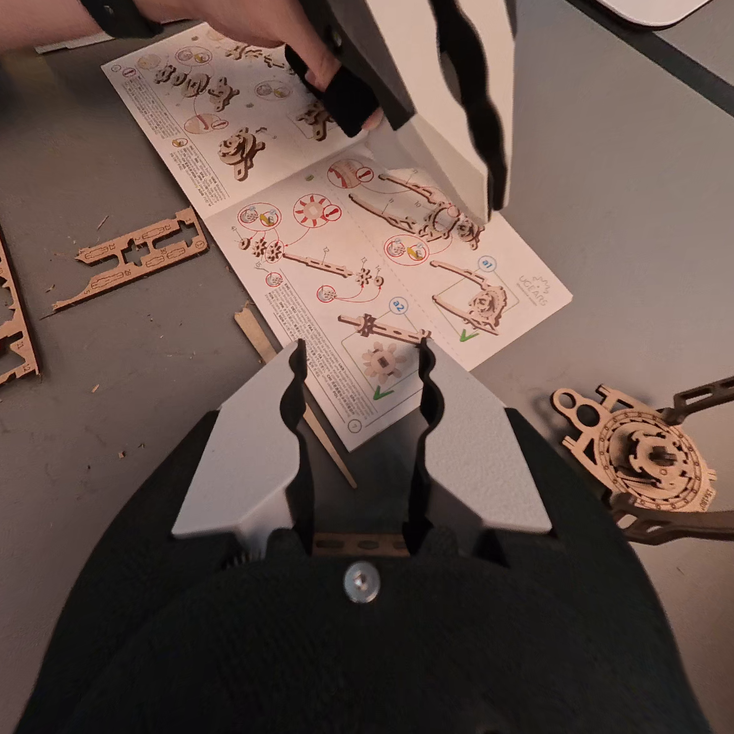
depth from camera for the point at (89, 453)
Report lengths in cm. Roughly is fine.
=> About 14 centimeters
Estimate, in the real 3D scene, the distance from the slotted wooden strip at (359, 544) to the point at (317, 443). Report lengths in cm. Roughly is fine.
=> About 5 centimeters
Of the point at (576, 461) and the point at (602, 127), which lies nearer to the camera?
=> The point at (576, 461)
Work out how far the slotted wooden strip at (359, 544) is from the camera's viewpoint. Report lengths in cm. Roughly is fine.
=> About 12 centimeters
In this picture, how far from the camera is the point at (502, 90)? Report lengths in cm. Roughly is fine.
=> About 14 centimeters
